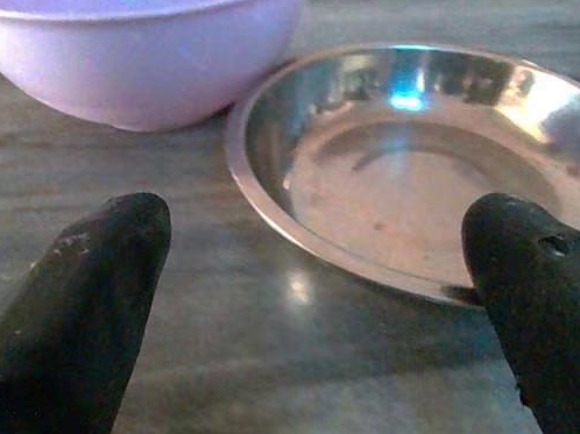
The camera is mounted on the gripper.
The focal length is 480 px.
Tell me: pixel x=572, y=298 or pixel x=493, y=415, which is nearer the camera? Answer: pixel x=572, y=298
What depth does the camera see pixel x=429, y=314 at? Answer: roughly 132 millimeters
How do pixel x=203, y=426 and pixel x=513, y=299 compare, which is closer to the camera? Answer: pixel x=513, y=299
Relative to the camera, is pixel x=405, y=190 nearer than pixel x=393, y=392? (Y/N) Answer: N
